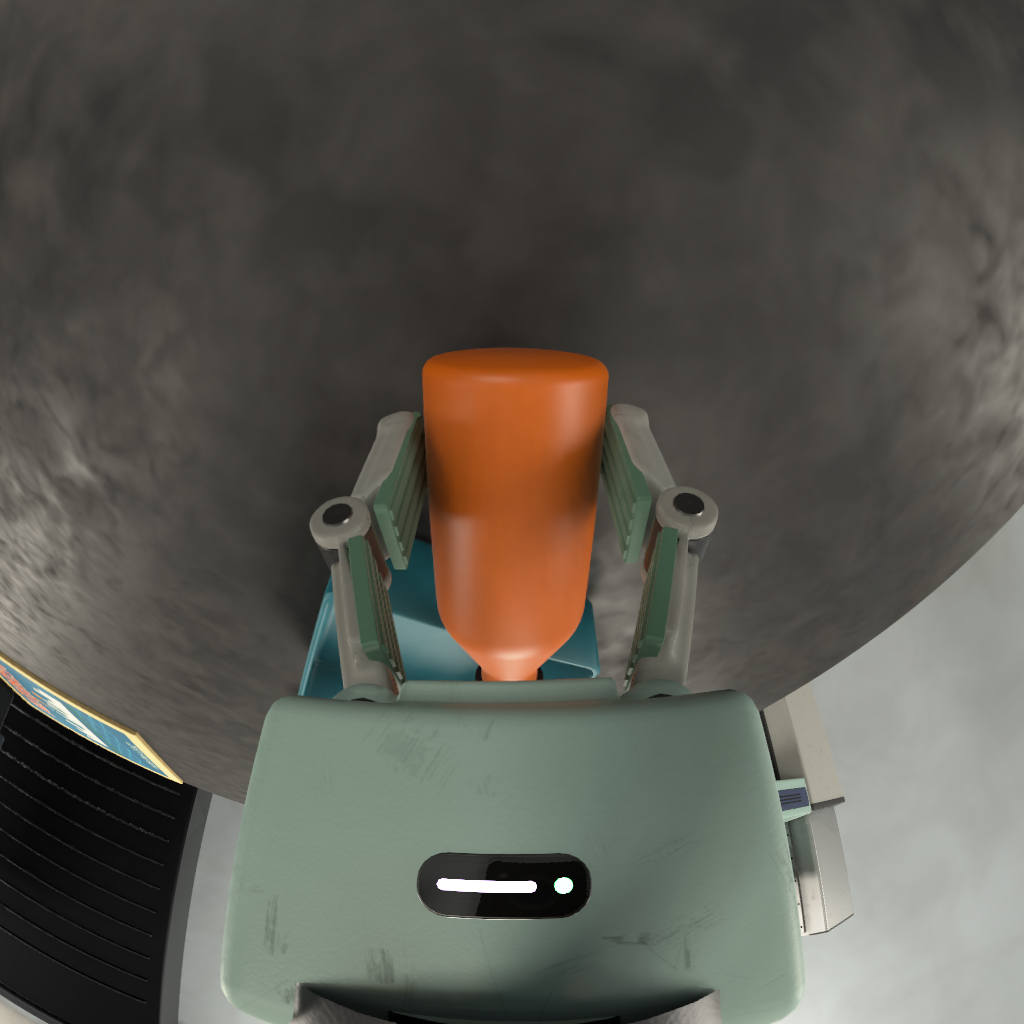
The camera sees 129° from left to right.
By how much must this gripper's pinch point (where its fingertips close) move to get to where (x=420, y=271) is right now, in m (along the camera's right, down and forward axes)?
(-0.033, -0.070, 0.008)

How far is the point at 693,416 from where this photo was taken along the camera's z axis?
18.3 cm

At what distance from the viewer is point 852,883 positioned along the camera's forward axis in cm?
111.8

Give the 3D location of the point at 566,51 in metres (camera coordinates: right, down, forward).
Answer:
(0.017, -0.144, 0.089)

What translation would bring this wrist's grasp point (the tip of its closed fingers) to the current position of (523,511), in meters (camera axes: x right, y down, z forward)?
(0.003, 0.015, -0.012)

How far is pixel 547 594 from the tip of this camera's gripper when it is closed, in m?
0.042

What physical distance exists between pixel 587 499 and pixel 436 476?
0.045 metres

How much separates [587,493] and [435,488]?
0.045 metres

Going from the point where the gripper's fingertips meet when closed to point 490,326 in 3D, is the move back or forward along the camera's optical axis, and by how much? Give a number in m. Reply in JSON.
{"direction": "forward", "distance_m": 0.023}

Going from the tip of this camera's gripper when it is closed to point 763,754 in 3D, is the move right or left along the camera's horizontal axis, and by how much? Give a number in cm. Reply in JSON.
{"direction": "right", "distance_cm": 3.2}

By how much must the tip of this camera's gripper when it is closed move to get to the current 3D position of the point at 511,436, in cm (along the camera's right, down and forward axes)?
(-0.1, -0.4, -2.2)

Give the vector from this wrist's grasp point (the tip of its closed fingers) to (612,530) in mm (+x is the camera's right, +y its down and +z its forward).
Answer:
(51, 25, 95)

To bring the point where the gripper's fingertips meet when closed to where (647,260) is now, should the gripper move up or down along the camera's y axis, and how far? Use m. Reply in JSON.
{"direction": "up", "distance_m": 0.074}

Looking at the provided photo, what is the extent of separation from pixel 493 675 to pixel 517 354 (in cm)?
12.0

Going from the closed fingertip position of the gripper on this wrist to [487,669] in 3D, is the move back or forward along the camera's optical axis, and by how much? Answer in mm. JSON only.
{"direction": "forward", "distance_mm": 33}

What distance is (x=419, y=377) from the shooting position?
0.569 ft

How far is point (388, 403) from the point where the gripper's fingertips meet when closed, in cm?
7.5

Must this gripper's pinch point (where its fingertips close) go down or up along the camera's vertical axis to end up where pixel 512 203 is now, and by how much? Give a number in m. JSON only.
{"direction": "up", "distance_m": 0.087}

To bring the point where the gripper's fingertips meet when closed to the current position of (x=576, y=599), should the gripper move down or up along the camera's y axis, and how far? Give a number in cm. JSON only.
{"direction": "down", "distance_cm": 4.5}

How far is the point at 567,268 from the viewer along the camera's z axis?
14.3 cm
